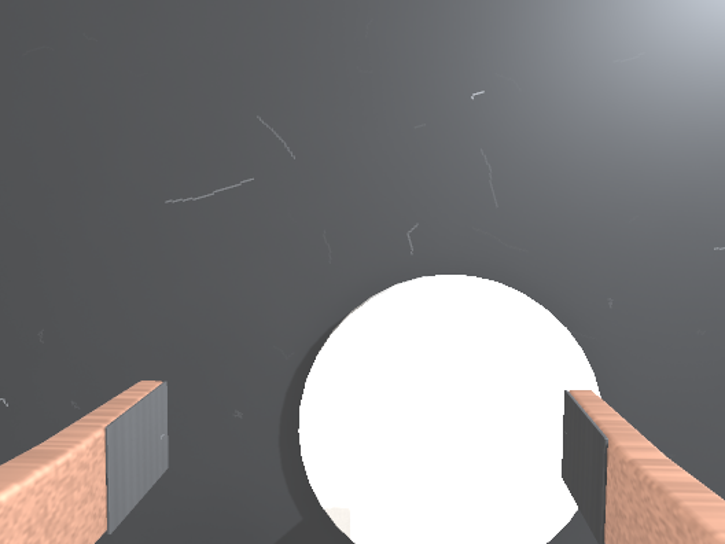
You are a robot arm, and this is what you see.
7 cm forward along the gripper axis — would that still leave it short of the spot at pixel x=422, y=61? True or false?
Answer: False.
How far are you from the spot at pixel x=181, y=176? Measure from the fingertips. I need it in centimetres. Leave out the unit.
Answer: 9.1
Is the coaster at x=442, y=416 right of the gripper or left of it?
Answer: right
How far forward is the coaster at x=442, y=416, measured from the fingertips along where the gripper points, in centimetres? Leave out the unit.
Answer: 3.2
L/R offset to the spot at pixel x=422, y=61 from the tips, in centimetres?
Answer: right: 1.5
